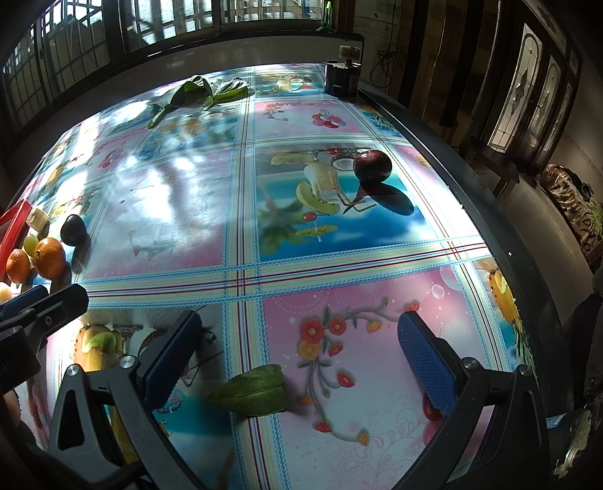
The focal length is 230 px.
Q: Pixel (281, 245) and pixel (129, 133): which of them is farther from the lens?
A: pixel (129, 133)
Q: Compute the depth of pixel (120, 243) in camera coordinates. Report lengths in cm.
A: approximately 13.9 centimetres
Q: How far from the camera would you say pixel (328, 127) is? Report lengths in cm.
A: approximately 23.5 centimetres
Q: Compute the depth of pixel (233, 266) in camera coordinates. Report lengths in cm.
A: approximately 13.1 centimetres
